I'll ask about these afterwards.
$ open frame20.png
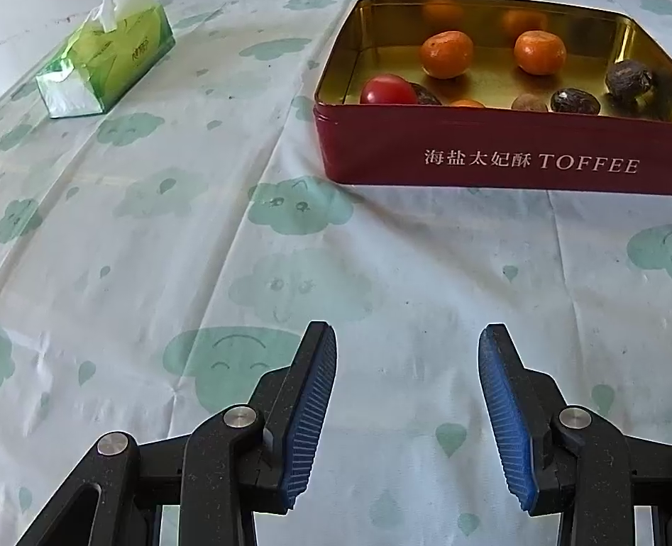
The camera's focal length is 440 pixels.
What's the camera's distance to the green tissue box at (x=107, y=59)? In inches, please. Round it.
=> 13 in.
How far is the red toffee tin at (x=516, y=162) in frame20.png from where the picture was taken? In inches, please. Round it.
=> 8 in.
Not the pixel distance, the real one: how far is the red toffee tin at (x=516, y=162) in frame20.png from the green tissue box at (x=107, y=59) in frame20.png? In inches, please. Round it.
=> 14 in.
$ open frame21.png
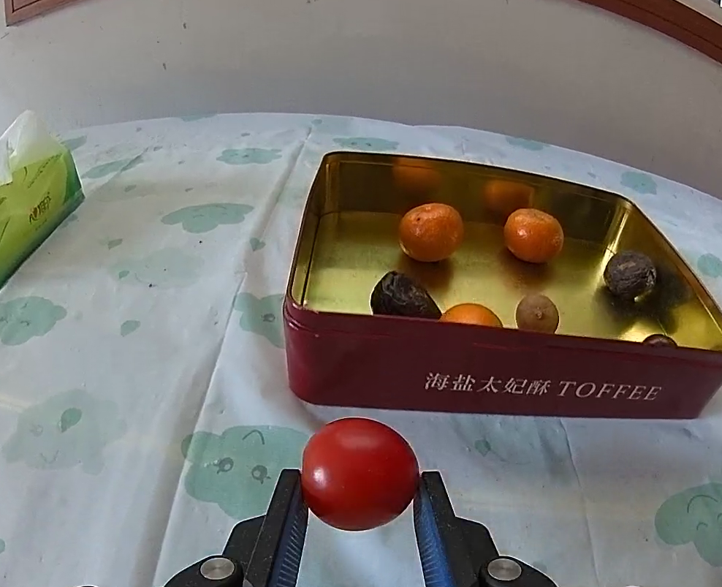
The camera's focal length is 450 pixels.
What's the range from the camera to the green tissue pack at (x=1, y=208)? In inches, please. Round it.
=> 10 in.
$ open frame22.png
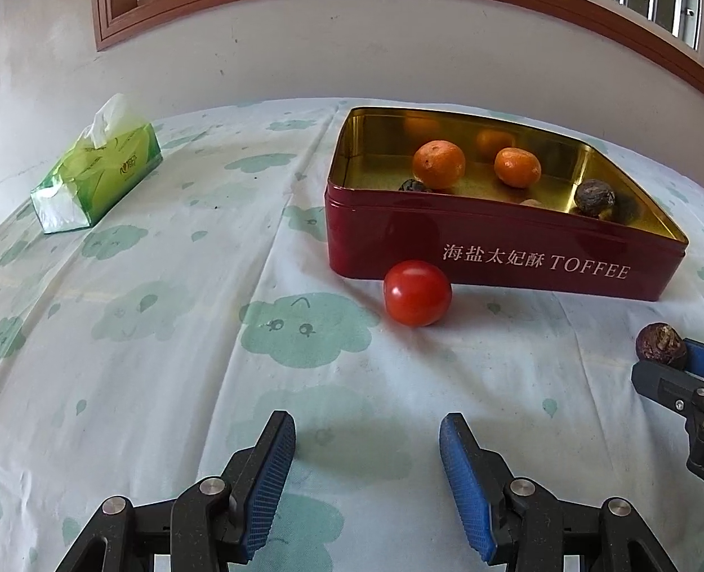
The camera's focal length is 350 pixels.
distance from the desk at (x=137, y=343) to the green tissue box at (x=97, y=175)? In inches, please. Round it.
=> 8 in.
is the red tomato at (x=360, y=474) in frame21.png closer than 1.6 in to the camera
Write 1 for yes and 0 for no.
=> 0
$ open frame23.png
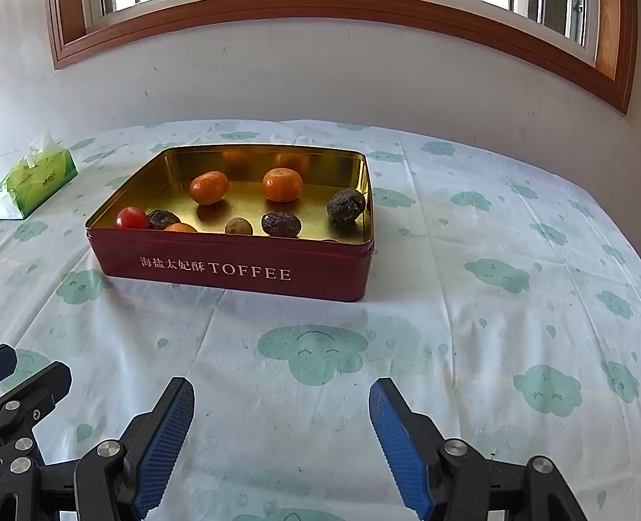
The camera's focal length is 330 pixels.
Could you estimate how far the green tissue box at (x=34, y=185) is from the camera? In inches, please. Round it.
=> 13 in.
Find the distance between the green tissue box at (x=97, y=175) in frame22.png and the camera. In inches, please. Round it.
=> 10 in.
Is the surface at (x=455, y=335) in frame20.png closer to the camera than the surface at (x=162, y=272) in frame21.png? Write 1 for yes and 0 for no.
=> 1
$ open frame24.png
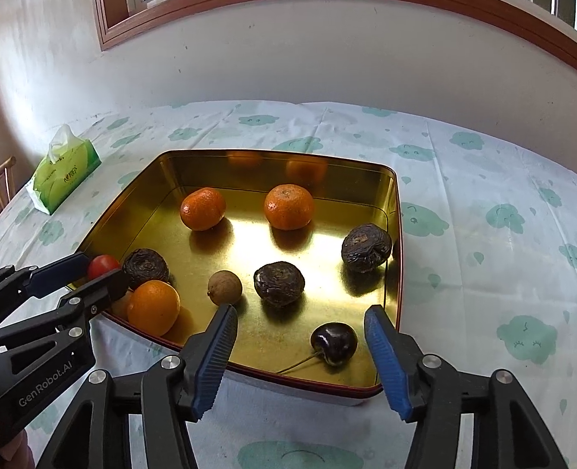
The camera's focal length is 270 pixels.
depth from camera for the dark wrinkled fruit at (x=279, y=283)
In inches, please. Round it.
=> 7 in.
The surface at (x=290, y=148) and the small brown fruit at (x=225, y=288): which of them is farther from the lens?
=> The surface at (x=290, y=148).
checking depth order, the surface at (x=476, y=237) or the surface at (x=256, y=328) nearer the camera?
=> The surface at (x=256, y=328).
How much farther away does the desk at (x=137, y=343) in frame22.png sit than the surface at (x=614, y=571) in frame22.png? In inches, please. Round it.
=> 5 in.
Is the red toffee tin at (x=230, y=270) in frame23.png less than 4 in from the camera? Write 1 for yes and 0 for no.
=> 0
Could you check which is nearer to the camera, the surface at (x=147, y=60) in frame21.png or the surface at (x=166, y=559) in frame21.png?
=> The surface at (x=166, y=559) in frame21.png.
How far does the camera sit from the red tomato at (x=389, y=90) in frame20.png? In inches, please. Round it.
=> 9 in.
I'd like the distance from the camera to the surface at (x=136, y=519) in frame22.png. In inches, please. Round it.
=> 2 in.
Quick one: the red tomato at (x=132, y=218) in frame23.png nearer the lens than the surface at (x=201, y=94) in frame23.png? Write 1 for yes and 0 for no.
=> 1
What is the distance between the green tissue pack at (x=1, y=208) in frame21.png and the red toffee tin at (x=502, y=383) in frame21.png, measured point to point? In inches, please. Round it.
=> 14 in.
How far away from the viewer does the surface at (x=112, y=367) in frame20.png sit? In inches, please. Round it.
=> 8 in.
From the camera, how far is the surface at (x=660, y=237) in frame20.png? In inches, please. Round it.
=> 7 in.
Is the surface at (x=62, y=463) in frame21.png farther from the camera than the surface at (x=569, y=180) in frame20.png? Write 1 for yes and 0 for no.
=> 0
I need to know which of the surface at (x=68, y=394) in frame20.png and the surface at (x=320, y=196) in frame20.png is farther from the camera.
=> The surface at (x=320, y=196) in frame20.png.
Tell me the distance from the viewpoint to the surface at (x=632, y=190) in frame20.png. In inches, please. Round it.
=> 8 in.
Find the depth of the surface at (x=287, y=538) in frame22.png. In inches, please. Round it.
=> 4 in.
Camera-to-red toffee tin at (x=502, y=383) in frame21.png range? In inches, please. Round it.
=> 7 in.
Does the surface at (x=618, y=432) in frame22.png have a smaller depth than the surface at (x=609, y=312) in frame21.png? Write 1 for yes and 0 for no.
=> 1
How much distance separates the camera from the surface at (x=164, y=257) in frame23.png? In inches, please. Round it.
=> 9 in.
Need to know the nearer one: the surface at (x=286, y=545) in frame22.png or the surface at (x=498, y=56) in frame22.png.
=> The surface at (x=286, y=545) in frame22.png.
